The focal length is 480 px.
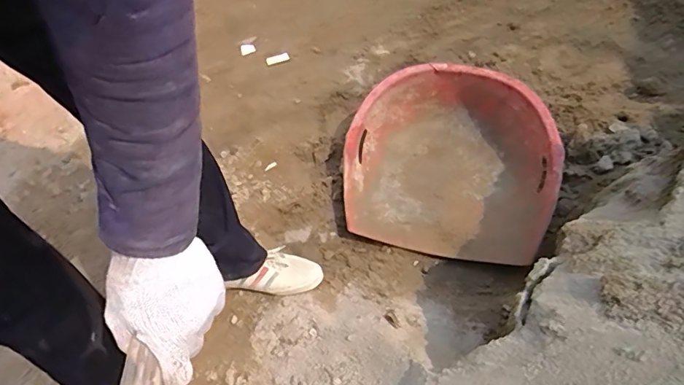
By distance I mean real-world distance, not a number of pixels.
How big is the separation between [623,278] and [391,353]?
334 millimetres

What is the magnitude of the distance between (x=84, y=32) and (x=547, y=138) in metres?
0.90

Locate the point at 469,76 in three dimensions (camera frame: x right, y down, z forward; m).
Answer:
(0.283, -0.259, 1.063)

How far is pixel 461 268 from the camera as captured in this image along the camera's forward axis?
0.95 meters

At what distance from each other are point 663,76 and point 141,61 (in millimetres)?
1355

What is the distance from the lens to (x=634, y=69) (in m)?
1.26

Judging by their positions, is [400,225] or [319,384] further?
[400,225]

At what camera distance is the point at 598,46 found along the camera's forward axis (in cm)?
131.8

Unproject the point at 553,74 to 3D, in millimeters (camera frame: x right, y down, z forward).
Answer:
(569, -319, 1287)

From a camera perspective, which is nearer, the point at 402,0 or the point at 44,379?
the point at 44,379

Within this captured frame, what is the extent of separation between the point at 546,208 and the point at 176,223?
2.570ft

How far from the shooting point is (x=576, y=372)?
51.6 centimetres

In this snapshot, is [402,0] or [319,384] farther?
[402,0]

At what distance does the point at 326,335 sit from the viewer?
0.79 meters

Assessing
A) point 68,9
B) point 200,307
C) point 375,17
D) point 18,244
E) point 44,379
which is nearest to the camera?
point 68,9

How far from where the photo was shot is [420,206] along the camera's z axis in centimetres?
102.8

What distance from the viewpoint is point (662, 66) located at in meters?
1.25

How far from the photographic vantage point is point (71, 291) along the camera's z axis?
0.66m

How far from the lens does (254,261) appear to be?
33.60 inches

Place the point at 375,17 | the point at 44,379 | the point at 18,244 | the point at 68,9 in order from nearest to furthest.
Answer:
the point at 68,9, the point at 18,244, the point at 44,379, the point at 375,17

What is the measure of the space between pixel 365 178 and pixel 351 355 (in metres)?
0.43

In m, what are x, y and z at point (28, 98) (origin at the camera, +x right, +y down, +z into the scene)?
(-0.897, -0.270, 1.364)

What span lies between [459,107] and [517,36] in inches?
16.29
